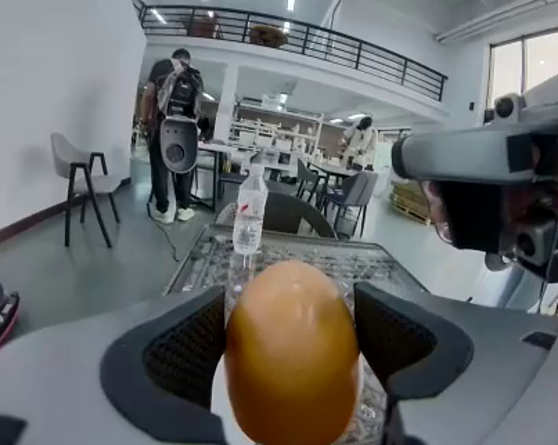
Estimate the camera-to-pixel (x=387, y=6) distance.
About 2.94 meters.

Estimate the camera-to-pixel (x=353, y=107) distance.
About 5.35 meters.

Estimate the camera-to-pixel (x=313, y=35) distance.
About 3.34 meters.

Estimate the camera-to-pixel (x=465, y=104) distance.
About 3.23 meters.

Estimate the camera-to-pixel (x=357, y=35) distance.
About 3.52 meters.

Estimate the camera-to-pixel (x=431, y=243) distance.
About 2.72 meters.

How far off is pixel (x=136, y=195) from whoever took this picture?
It's about 2.25 meters away.

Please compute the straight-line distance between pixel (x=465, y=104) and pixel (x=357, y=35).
roughly 3.04 meters

